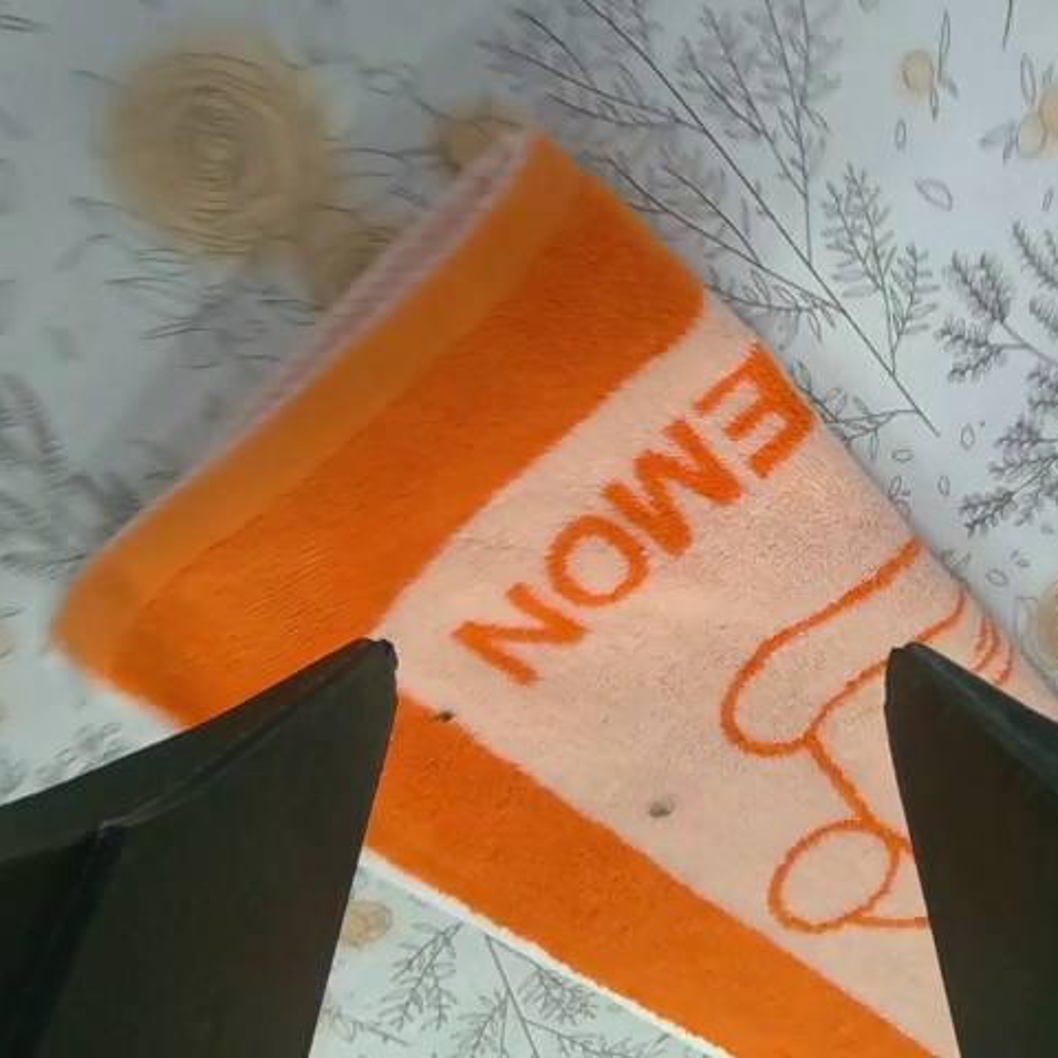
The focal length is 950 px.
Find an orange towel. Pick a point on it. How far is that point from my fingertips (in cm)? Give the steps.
Where the fingertips would meet: at (637, 662), depth: about 14.9 cm
Orange towel: at (536, 486), depth: about 23.4 cm
Ahead = object depth - fingertip depth = 23.4 - 14.9 = 8.5 cm
Right of the fingertips: about -2.6 cm
Down from the fingertips: about -3.2 cm
Straight-line distance = sqrt(ahead^2 + right^2 + down^2) = sqrt(8.5^2 + (-2.6)^2 + (-3.2)^2) = 9.4 cm
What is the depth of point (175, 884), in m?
0.082
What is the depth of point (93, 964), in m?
0.070
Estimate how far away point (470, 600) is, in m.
0.241
